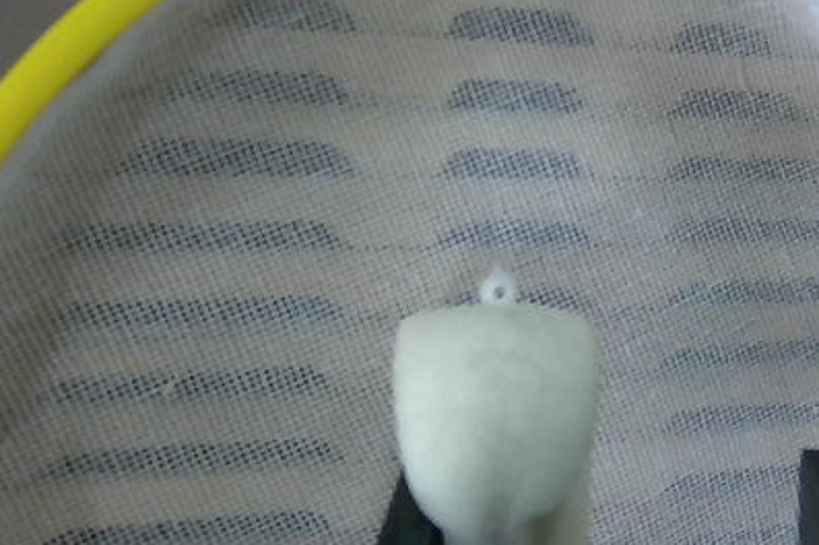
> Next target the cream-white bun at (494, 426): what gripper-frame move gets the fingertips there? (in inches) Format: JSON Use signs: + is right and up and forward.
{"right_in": -0.8, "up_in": 0.8, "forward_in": -0.8}
